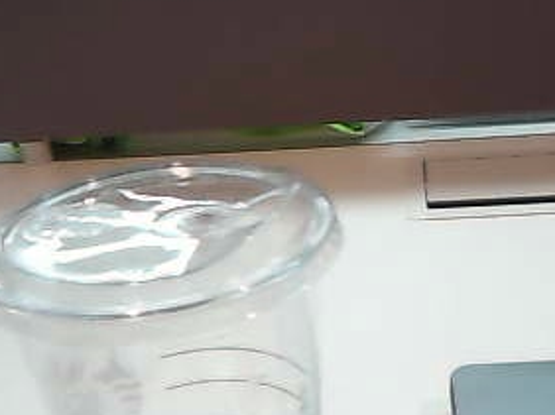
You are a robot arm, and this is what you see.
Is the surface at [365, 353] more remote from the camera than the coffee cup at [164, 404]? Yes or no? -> yes
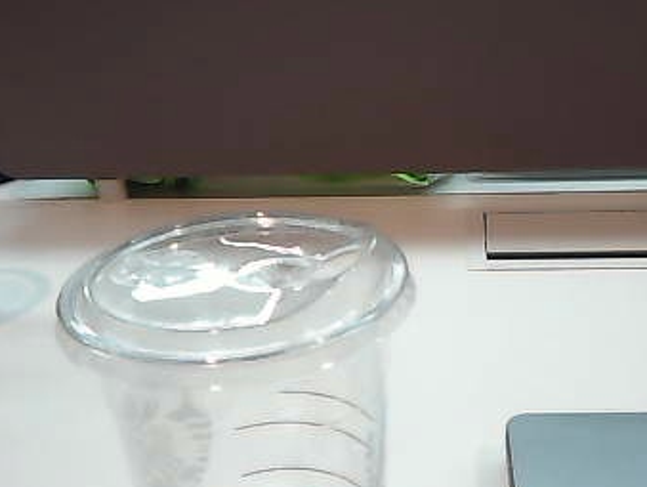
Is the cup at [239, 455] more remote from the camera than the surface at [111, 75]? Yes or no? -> no
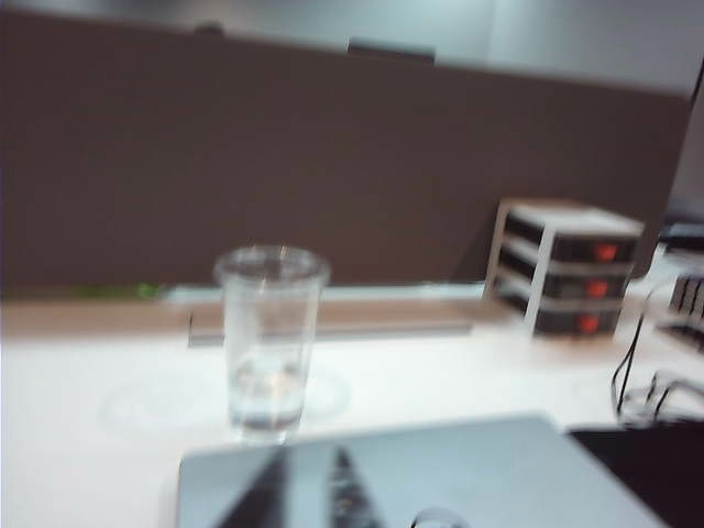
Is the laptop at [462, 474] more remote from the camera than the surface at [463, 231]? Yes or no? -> no
